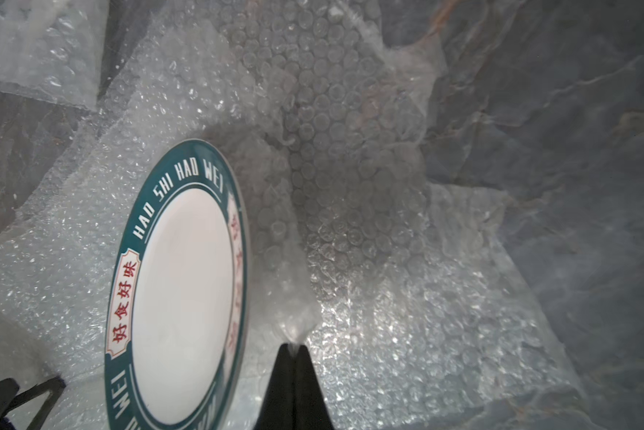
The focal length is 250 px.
does the bubble wrap at [31, 43] fall within 0.2 m of gripper tips
Answer:
no
